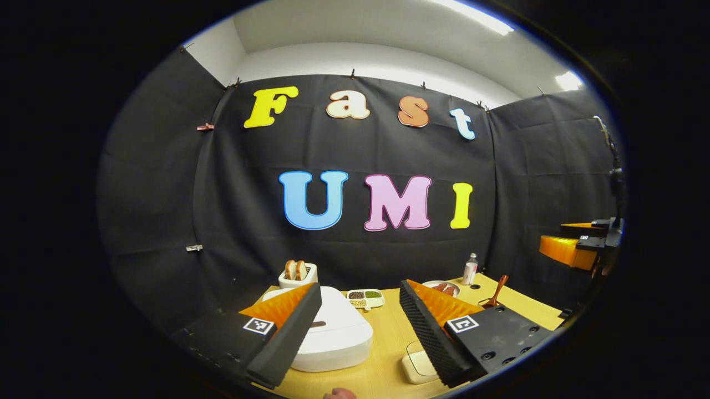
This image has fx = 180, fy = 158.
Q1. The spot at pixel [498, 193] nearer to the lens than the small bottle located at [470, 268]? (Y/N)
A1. N

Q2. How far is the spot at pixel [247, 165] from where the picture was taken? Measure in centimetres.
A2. 73.6 centimetres

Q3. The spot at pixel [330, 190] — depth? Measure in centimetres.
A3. 78.6 centimetres

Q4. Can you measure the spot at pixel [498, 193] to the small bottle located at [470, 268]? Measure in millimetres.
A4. 560 millimetres

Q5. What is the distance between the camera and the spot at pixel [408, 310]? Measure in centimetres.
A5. 10.4 centimetres

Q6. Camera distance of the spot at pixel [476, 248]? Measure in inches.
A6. 34.1 inches

